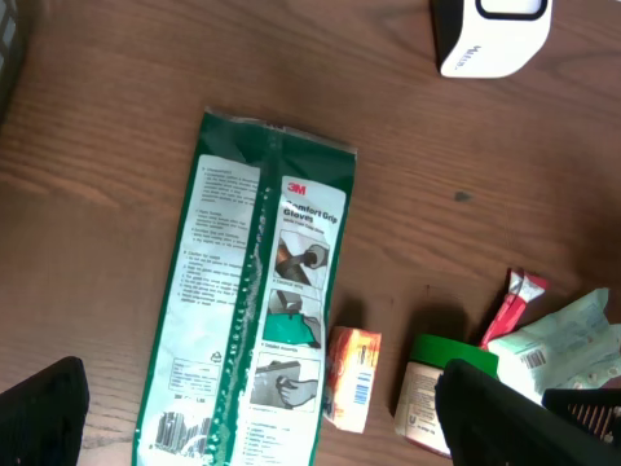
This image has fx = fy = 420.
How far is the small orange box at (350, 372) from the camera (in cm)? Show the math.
Real span ≈ 7.5 cm
Edge pixels: (341, 428), (357, 329)
Apparent span = √((357 - 341)² + (428 - 329)²) = 100 px
Distance = focal length × real span / apparent span = 420 × 7.5 / 100 = 31.5 cm
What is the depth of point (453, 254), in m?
0.40
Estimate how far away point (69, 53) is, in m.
0.38
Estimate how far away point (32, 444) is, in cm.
7.9
